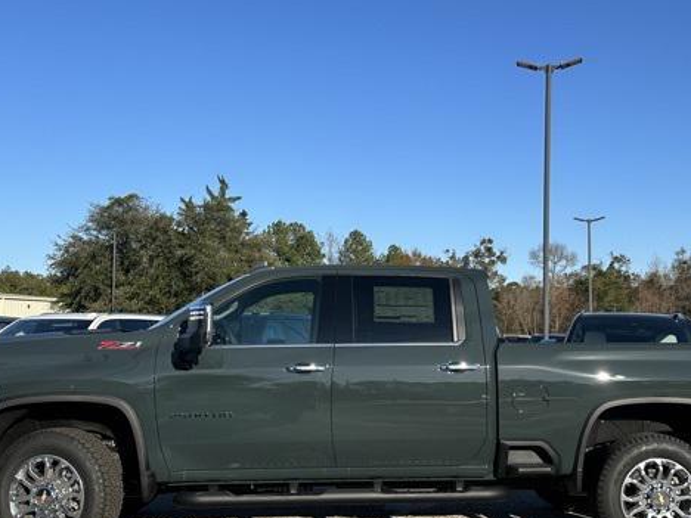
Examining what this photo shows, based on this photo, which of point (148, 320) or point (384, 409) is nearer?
point (384, 409)

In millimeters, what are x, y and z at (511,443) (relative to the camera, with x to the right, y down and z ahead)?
(1140, 1268, 5736)

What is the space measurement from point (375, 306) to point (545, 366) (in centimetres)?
125

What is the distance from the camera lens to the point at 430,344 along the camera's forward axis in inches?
229

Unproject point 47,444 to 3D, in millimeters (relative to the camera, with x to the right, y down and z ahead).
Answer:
(-2010, 1259, 5707)

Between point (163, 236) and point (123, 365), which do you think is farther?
point (163, 236)

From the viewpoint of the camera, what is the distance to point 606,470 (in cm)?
573

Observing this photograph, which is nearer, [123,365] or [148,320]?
[123,365]

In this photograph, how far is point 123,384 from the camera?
18.6ft

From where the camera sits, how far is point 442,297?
19.7 ft

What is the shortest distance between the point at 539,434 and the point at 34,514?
3.47 metres

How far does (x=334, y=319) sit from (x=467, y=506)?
258cm

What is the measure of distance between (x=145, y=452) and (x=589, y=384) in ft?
10.0

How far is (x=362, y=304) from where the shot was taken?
19.6 feet

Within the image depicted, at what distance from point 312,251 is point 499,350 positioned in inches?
2838

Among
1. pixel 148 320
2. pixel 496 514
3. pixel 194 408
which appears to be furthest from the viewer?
pixel 148 320

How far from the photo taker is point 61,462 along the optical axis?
18.7 feet

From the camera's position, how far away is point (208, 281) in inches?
1920

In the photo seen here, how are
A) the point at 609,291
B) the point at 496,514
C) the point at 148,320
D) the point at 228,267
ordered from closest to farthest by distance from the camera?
the point at 496,514 < the point at 148,320 < the point at 228,267 < the point at 609,291

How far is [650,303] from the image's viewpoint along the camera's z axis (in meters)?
70.6

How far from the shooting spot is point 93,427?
19.3 ft

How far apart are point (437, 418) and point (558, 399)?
33.1 inches

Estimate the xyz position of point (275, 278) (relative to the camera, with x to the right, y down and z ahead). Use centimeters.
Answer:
(-50, 14, 603)
